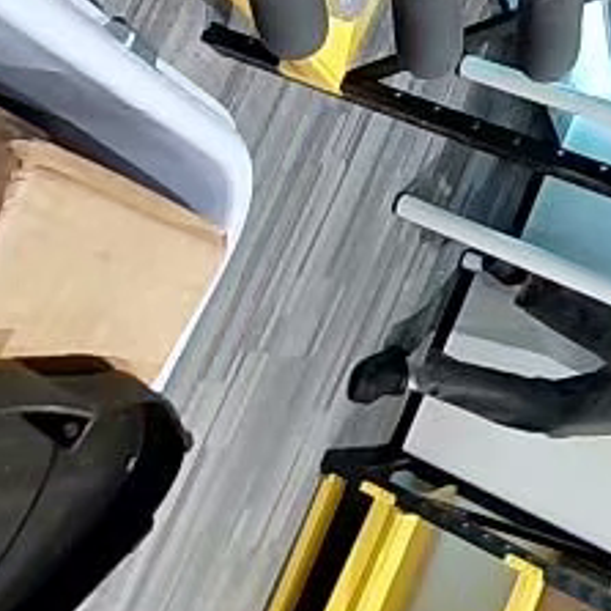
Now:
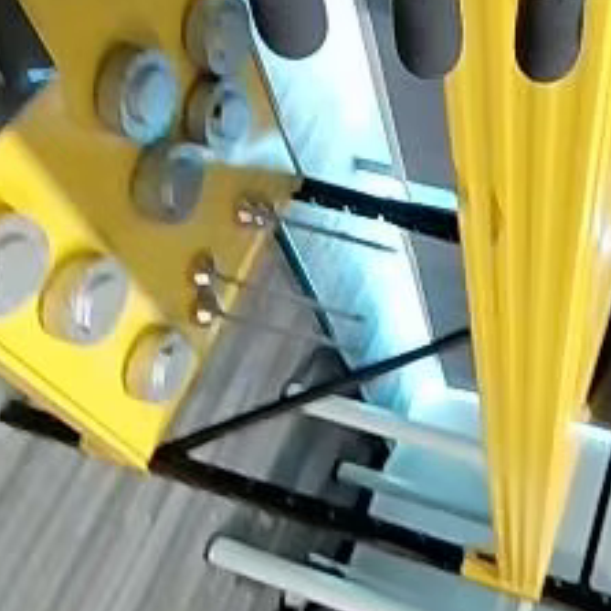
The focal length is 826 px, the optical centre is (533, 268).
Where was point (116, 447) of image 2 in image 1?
[309, 54]
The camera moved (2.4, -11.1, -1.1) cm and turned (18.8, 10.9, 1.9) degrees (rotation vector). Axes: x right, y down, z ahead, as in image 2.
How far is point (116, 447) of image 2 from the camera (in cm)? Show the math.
Match in image 1: (309, 54)
Lens distortion: small
With the camera's turn undone = (309, 54) rotated by (-18.8, -10.9, -1.9) degrees = (134, 336)
Shift in y = 336 - 447 = -111 px
Pixels from centre = 336 - 268 = 68 px
Depth = (focal length × move down - pixels from centre × move ahead) / shift = (826 × (-11.1) - 68 × (-1.1)) / (-111) = (-9168.6 - (-74.8)) / (-111) = -9093.8 / (-111) = 81.9 cm
